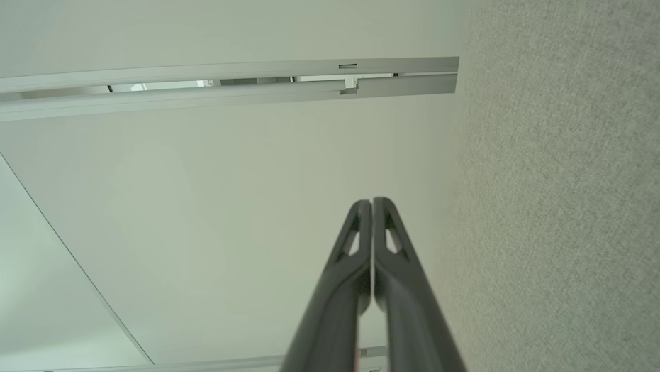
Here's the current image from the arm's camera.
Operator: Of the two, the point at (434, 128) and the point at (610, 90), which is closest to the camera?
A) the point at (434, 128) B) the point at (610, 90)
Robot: B)
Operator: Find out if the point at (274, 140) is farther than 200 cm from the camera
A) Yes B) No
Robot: B)
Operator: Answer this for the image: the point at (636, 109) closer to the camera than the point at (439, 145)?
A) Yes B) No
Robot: A)
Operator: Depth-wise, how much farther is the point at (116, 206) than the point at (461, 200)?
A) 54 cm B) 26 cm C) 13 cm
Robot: A)
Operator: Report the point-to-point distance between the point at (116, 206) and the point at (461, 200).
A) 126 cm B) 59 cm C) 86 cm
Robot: C)
